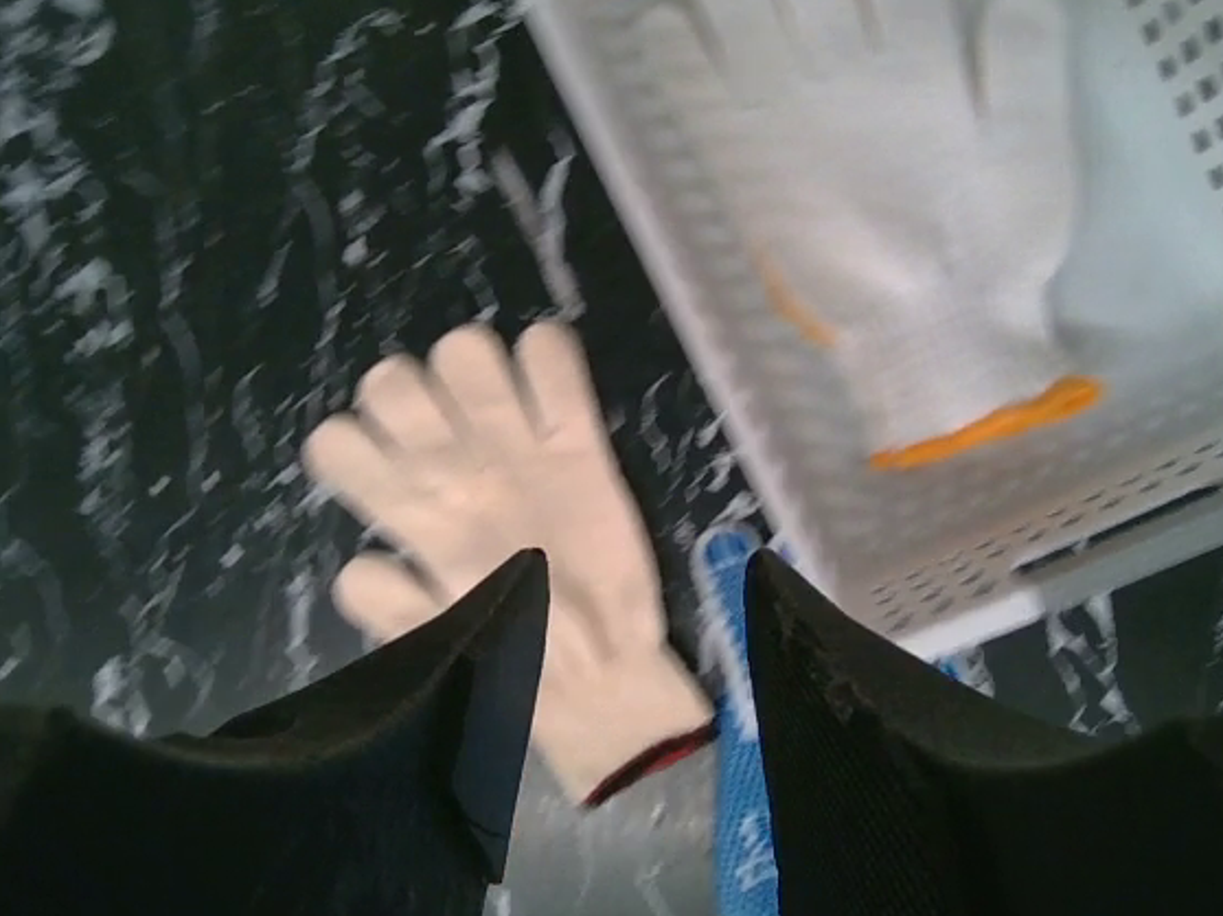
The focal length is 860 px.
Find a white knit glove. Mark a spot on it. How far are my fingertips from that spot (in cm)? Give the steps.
Where the fingertips would meet: at (646, 567), depth: about 14.9 cm
White knit glove: at (890, 161), depth: about 34.9 cm
Forward = object depth - fingertip depth = 34.9 - 14.9 = 20.0 cm
Right of the fingertips: about 9.6 cm
Down from the fingertips: about -13.9 cm
Straight-line distance = sqrt(forward^2 + right^2 + down^2) = sqrt(20.0^2 + 9.6^2 + (-13.9)^2) = 26.2 cm
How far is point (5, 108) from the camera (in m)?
0.402
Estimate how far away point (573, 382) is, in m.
0.368
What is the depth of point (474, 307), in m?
0.378
